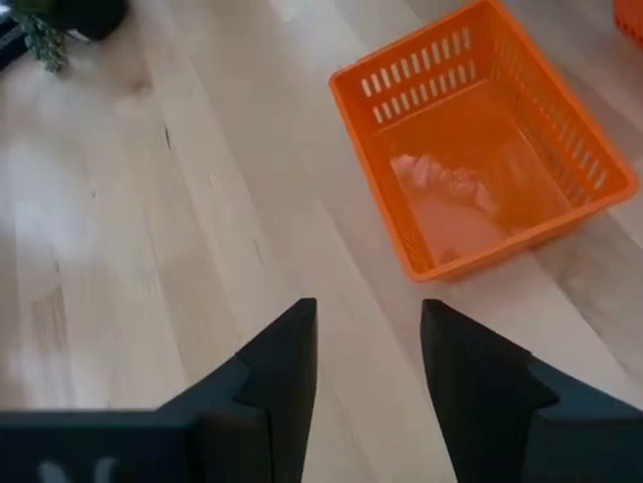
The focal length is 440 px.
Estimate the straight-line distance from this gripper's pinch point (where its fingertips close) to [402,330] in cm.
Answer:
15.9

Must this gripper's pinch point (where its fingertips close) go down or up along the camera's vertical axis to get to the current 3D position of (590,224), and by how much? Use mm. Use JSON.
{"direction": "up", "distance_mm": 28}

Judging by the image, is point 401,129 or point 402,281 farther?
point 401,129

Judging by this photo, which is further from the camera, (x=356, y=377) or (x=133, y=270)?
(x=133, y=270)

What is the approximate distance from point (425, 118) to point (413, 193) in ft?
0.194

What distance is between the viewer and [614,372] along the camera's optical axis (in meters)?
0.213

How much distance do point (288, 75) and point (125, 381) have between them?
276 millimetres

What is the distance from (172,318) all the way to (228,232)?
0.076 m

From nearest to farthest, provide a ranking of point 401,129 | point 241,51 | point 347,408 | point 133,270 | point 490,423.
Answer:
point 490,423 < point 347,408 < point 401,129 < point 133,270 < point 241,51

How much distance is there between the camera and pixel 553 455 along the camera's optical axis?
54mm

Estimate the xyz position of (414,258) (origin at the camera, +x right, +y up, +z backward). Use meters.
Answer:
(0.050, -0.009, -0.232)

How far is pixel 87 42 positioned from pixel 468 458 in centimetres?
59.6

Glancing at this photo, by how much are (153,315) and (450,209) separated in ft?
0.756

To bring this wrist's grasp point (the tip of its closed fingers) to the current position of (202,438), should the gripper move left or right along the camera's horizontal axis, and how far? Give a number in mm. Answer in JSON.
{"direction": "left", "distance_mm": 23}

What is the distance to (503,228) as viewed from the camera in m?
0.259

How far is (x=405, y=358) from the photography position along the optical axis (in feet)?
0.831

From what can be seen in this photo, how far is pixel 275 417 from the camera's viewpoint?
2.24 inches

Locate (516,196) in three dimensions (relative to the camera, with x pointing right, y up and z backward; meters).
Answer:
(0.120, 0.028, -0.263)

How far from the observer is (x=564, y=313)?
0.758 feet

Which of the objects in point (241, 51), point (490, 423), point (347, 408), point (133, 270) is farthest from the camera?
point (241, 51)

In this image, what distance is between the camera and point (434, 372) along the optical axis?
0.096m

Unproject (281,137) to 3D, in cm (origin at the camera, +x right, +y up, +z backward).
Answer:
(-3.2, 8.4, -35.1)

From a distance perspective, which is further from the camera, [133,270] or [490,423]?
[133,270]

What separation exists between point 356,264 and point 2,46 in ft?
1.850

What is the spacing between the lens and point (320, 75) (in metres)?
0.362

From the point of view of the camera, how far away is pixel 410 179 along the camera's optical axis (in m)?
0.293

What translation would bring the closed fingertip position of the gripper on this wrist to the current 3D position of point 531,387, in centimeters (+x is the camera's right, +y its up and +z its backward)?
(1.6, -0.2, 4.8)
